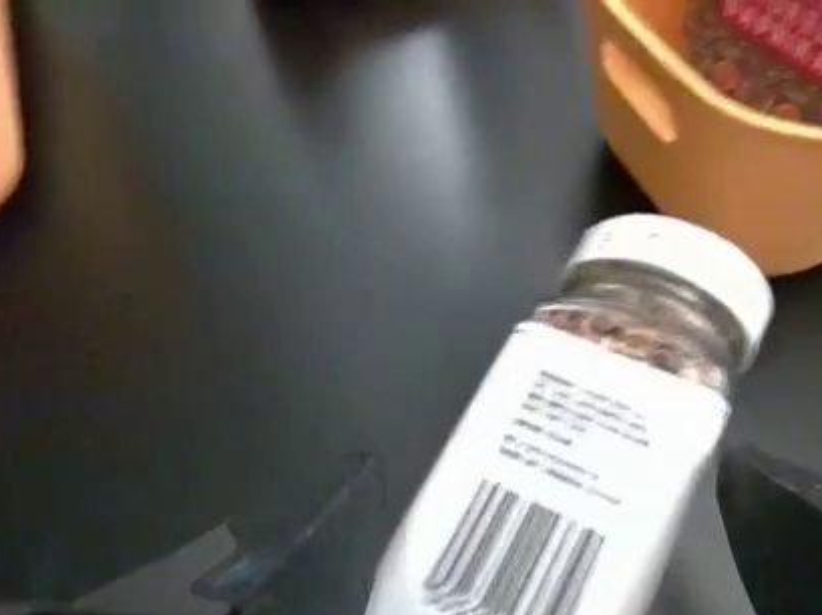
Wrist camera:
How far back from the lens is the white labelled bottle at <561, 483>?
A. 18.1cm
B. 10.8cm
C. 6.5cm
B

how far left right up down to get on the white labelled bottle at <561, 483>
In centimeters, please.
Left by 0.1cm, down by 0.1cm.

